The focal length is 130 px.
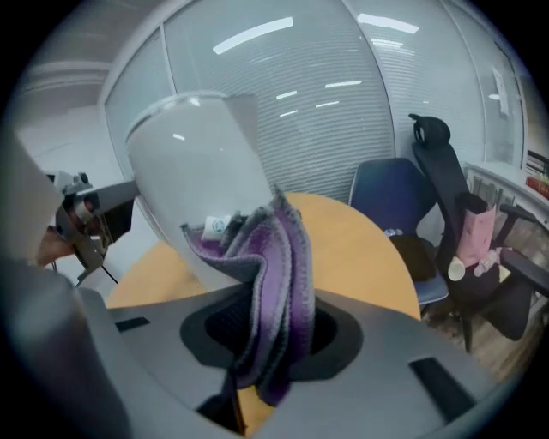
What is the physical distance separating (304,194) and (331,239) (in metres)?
0.324

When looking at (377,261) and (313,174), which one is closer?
(377,261)

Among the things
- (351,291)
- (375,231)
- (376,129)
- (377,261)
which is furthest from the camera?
(376,129)

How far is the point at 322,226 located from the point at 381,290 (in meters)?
0.199

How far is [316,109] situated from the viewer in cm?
48.2

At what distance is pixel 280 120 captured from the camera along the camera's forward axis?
535 millimetres

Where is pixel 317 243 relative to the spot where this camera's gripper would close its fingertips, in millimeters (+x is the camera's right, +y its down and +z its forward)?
(100, 1, 169)

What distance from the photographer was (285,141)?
583 millimetres

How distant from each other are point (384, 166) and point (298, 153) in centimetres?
42.8

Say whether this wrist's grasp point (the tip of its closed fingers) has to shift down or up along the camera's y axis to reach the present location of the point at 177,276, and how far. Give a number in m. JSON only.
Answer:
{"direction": "down", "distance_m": 0.108}

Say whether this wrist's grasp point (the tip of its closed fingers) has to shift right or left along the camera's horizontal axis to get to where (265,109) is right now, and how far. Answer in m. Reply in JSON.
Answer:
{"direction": "left", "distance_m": 0.042}

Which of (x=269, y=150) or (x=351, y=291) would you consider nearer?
(x=351, y=291)

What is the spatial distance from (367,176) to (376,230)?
40.8cm

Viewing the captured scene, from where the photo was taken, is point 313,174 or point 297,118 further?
point 313,174

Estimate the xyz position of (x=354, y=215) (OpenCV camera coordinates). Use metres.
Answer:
(0.216, -0.008, 0.321)

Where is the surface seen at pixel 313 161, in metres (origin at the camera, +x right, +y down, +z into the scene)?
(0.192, -0.289, 0.610)

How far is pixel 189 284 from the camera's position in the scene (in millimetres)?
261

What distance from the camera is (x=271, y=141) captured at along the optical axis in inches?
23.33

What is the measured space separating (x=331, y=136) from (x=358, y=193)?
11.79 inches

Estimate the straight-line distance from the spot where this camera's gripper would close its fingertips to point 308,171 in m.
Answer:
0.636

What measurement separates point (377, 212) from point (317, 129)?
0.485 meters

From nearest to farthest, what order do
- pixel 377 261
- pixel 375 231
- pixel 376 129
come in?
pixel 377 261 → pixel 375 231 → pixel 376 129

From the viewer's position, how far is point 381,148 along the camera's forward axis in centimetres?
50.4

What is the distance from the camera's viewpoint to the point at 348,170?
596 mm

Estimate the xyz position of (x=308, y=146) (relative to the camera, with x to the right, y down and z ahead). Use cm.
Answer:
(16.1, -35.6, 57.6)

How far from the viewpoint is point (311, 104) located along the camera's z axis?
473mm

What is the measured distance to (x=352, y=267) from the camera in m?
0.196
